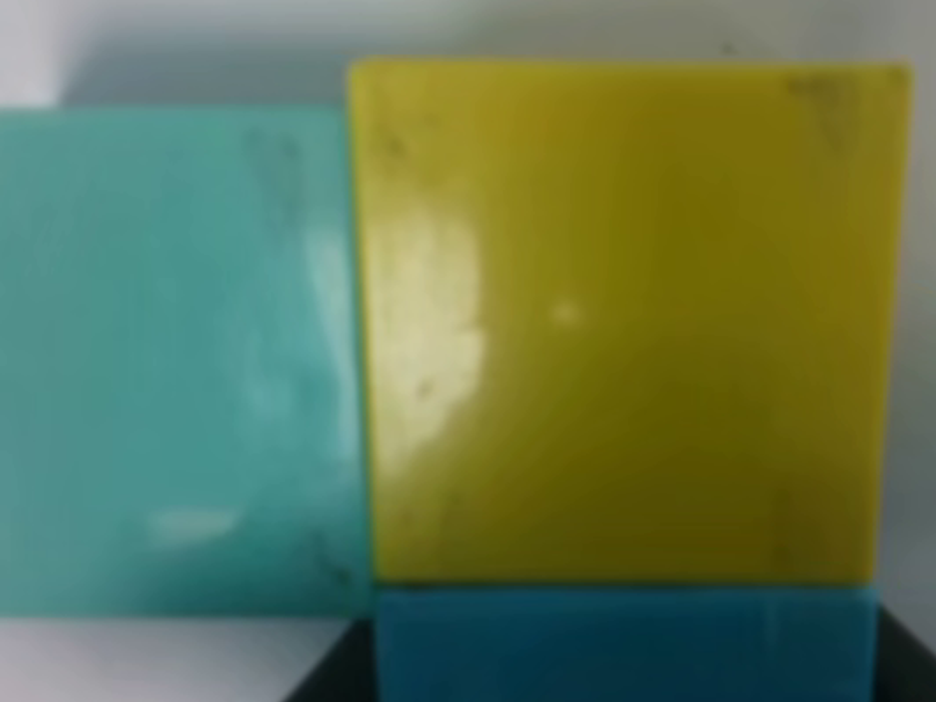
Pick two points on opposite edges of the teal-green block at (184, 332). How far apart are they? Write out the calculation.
Physical size ≈ 4.1 cm
Edge pixels: (184, 108), (184, 614)
Apparent size = 614 - 108 = 506 px
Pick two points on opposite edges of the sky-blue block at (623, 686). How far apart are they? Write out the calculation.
Physical size ≈ 4.0 cm
Edge pixels: (379, 686), (871, 686)
Apparent size = 871 - 379 = 492 px
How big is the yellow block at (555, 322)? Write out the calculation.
Physical size ≈ 3.9 cm
Edge pixels: (365, 321), (890, 326)
Apparent size = √((890 - 365)² + (326 - 321)²) = 525 px
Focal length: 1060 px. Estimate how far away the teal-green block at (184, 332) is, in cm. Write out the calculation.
Distance = focal length × physical size / apparent size = 1060 × 4.1 / 506 = 8.6 cm
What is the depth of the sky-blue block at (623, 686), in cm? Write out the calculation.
Distance = focal length × physical size / apparent size = 1060 × 4.0 / 492 = 8.6 cm
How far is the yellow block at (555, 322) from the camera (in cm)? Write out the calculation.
Distance = focal length × physical size / apparent size = 1060 × 3.9 / 525 = 7.9 cm
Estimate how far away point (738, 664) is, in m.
0.085
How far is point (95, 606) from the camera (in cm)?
9.0
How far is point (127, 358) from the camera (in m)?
0.086
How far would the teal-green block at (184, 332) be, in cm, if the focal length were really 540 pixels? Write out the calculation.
Distance = focal length × physical size / apparent size = 540 × 4.1 / 506 = 4.4 cm
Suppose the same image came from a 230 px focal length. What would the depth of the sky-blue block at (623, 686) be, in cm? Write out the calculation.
Distance = focal length × physical size / apparent size = 230 × 4.0 / 492 = 1.9 cm
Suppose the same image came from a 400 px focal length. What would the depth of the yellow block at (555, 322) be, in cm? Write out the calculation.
Distance = focal length × physical size / apparent size = 400 × 3.9 / 525 = 3.0 cm
